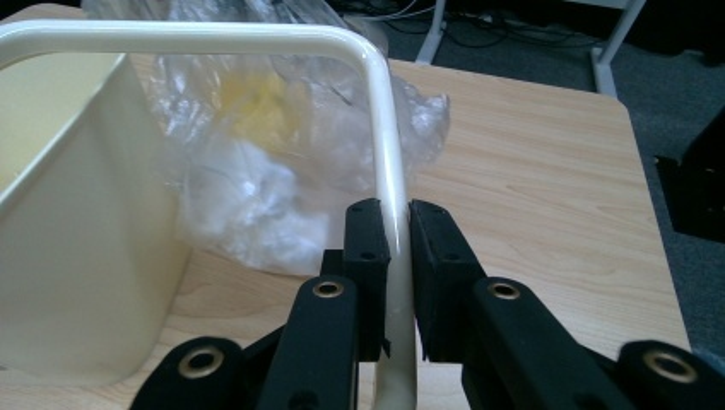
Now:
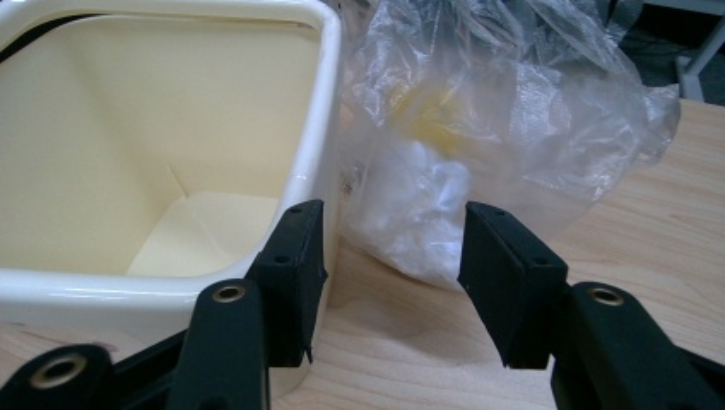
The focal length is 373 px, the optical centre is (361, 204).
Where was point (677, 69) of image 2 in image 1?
[592, 59]
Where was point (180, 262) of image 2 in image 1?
hidden
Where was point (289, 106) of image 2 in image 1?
hidden
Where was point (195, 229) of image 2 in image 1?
hidden
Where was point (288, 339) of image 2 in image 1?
on the gripper
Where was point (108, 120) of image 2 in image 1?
out of view
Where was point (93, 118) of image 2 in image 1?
out of view
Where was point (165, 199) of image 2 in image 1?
hidden
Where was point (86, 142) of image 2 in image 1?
out of view
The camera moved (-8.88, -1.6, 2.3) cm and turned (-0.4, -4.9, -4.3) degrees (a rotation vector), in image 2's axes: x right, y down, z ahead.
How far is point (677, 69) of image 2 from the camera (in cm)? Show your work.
Match in image 1: (592, 59)
Lens distortion: small
With the camera's turn undone = (592, 59) rotated by (0.4, 4.9, 4.3) degrees = (651, 67)
Disparity in x = 651 − 677 = -26 px
Pixels from centre = 651 − 361 = 290 px
Depth = (focal length × move right − pixels from centre × move ahead) / disparity = (373 × (-8.88) − 290 × 2.3) / (-26) = (-3312.24 − 667) / (-26) = -3979.24 / (-26) = 153.0 cm
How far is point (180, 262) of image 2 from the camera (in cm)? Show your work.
Match in image 1: hidden, so can't triangulate
Depth by eye ≈ 26.6 cm
